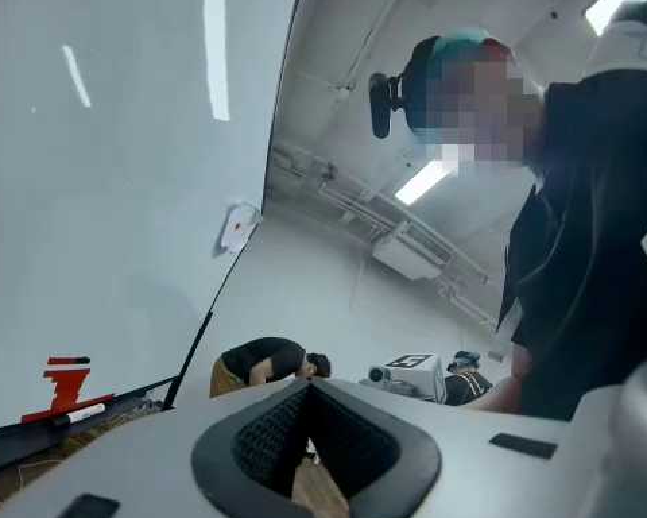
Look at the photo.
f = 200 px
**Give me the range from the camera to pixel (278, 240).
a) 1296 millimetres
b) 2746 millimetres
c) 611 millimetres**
b) 2746 millimetres

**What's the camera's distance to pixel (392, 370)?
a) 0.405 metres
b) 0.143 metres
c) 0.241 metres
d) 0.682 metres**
c) 0.241 metres

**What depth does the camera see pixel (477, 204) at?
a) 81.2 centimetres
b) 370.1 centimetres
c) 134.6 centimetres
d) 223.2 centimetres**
d) 223.2 centimetres

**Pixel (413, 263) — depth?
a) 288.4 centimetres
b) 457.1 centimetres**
a) 288.4 centimetres

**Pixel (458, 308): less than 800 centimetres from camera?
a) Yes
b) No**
a) Yes

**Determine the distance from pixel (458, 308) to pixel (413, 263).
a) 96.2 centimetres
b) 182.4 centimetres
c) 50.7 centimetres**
b) 182.4 centimetres

